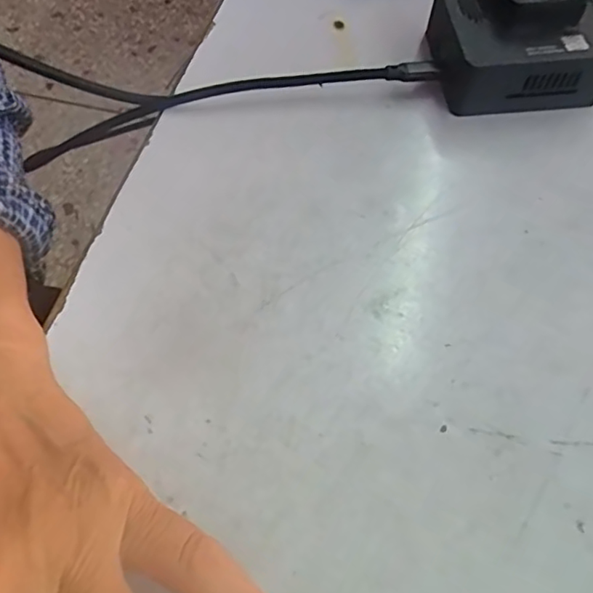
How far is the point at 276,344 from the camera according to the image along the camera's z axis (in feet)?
0.777

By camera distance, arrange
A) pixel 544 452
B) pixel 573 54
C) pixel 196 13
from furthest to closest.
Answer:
pixel 196 13 → pixel 573 54 → pixel 544 452

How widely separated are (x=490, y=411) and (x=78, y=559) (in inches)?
5.99

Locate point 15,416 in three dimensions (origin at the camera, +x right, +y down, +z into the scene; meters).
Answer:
(-0.092, 0.039, 0.187)

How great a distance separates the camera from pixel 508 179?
0.282m

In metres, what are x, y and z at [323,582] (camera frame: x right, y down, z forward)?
(0.009, 0.096, 0.198)

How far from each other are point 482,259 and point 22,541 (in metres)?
0.207

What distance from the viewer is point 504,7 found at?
0.276m

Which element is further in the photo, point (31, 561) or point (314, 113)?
point (314, 113)

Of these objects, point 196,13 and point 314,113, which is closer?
point 314,113

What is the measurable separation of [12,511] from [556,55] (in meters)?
0.296

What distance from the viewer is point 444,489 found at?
21.0 cm

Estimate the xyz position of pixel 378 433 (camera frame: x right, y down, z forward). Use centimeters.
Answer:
(3.1, 5.2, 22.0)

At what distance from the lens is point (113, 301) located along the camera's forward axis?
0.808 ft

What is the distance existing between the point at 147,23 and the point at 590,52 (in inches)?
59.02

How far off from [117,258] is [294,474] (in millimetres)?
122

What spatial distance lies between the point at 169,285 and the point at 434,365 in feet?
0.384

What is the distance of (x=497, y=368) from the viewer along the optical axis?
0.234 metres

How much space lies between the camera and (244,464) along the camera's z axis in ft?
0.704

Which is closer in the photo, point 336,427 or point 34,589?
point 34,589

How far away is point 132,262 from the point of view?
0.254 m

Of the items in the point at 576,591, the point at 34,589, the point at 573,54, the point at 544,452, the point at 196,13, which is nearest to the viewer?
the point at 34,589

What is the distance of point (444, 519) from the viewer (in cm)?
20.6
